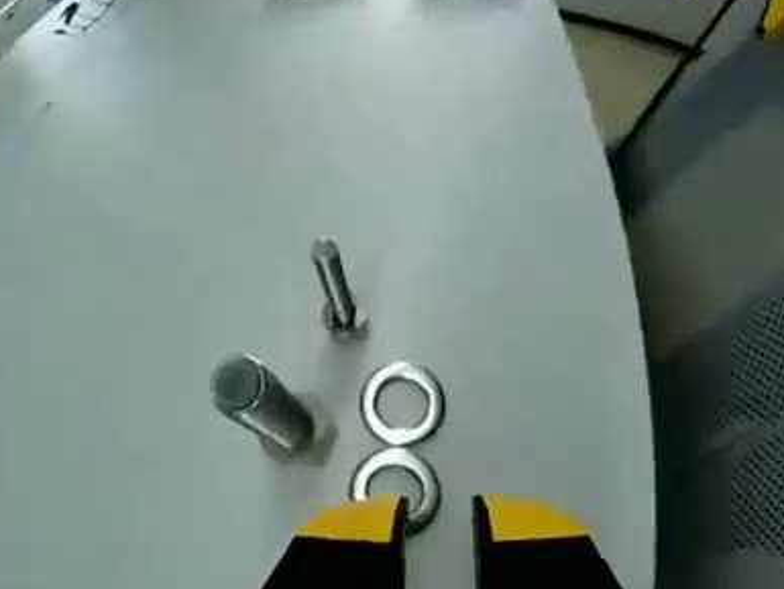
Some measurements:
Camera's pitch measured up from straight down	29 degrees
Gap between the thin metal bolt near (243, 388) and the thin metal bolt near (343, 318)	3.9cm
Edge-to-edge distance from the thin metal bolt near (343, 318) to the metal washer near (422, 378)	2.0cm
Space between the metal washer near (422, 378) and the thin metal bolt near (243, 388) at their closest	2.0cm
